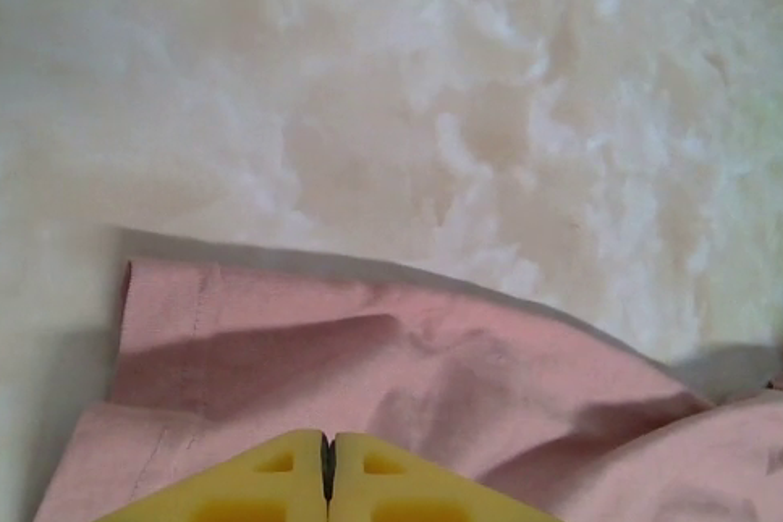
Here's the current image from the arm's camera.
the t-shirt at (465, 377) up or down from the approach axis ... down
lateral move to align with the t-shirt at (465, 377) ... right 5cm
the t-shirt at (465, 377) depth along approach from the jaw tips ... 11cm
